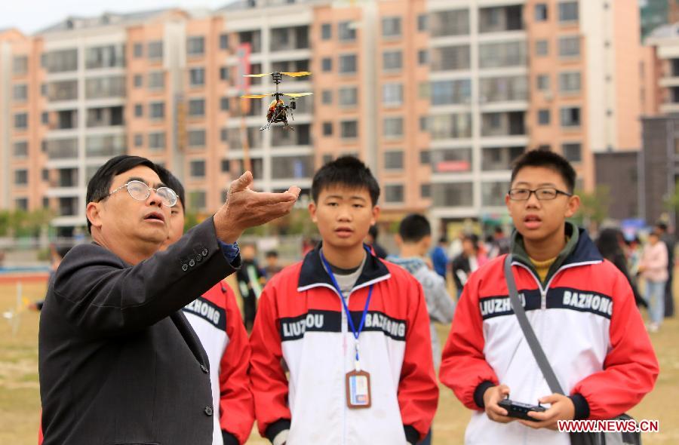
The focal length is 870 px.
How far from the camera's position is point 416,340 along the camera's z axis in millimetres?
4121

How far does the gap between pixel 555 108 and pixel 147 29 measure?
28.2 meters

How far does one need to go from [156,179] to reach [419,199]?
176ft

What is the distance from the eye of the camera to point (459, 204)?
5544 centimetres

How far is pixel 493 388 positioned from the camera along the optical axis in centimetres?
385

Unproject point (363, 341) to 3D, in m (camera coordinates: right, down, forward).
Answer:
(0.11, 0.55, 4.04)

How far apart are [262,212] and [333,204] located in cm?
184

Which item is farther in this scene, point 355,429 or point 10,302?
point 10,302

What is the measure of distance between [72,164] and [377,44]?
2435cm

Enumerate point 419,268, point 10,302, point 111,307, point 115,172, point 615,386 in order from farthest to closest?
1. point 10,302
2. point 419,268
3. point 615,386
4. point 115,172
5. point 111,307

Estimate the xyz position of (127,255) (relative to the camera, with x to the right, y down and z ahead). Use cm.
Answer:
(-69, 11, 283)

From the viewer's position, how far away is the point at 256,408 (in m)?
4.01

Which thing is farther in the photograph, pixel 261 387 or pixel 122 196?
pixel 261 387

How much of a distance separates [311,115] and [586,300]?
172 ft

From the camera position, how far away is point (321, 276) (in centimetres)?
417

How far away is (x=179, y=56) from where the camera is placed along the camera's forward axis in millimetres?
62094

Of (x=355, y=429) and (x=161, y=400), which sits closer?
(x=161, y=400)

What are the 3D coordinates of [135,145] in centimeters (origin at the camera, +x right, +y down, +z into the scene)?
(-1439, -545, 6141)

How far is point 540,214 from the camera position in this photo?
411 cm

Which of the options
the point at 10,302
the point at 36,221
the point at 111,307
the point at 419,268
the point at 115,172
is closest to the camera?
the point at 111,307

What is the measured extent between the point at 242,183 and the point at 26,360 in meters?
11.4

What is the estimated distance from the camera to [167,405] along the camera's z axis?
2580 millimetres

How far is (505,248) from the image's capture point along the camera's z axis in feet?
46.8
